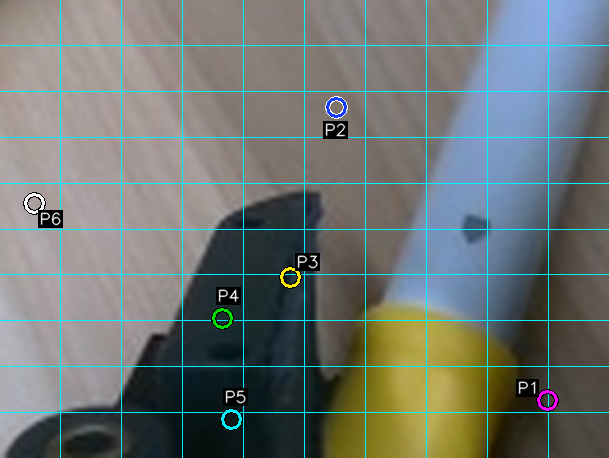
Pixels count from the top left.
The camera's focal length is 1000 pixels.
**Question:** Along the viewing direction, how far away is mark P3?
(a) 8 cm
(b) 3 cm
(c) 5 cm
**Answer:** a

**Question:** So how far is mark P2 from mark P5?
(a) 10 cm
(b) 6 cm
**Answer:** b

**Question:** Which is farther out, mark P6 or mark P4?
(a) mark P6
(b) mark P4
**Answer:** a

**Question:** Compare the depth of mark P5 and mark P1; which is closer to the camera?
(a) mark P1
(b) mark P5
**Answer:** b

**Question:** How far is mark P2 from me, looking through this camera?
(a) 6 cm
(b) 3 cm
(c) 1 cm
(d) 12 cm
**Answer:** d

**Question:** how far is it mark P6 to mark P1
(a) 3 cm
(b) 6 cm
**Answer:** b

